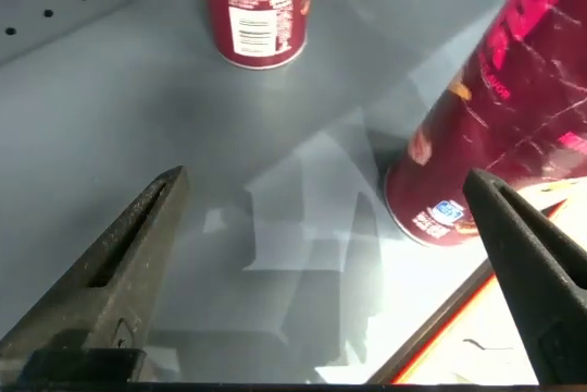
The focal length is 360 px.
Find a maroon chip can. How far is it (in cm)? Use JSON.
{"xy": [535, 119], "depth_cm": 8.5}
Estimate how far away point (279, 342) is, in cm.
15.1
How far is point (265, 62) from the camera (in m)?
0.195
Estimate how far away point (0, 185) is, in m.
0.163
